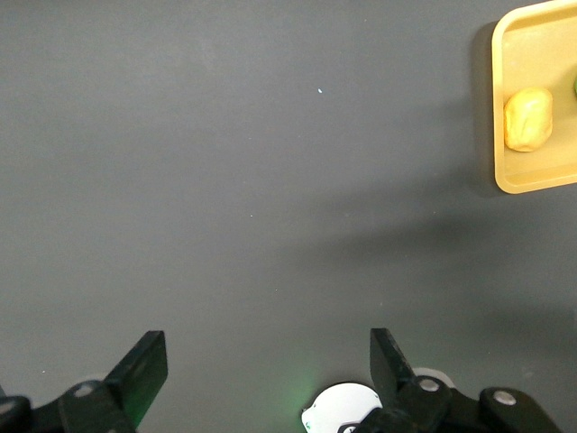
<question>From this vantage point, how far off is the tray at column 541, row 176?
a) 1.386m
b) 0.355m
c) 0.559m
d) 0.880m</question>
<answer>c</answer>
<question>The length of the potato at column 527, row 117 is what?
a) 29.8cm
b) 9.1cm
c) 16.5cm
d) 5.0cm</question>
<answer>b</answer>
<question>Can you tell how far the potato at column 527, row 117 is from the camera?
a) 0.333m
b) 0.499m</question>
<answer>b</answer>
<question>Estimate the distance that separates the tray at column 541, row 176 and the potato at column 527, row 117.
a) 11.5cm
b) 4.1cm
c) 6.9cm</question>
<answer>a</answer>
